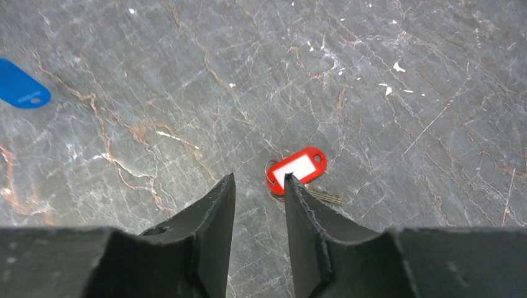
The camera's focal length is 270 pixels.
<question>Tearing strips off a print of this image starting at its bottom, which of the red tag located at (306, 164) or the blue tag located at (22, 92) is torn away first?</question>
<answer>The red tag</answer>
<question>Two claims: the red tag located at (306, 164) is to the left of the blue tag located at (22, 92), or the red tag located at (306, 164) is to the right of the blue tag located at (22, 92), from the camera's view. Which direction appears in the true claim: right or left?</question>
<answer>Right</answer>
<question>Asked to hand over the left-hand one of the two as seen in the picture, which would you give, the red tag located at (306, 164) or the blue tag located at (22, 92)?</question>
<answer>The blue tag</answer>
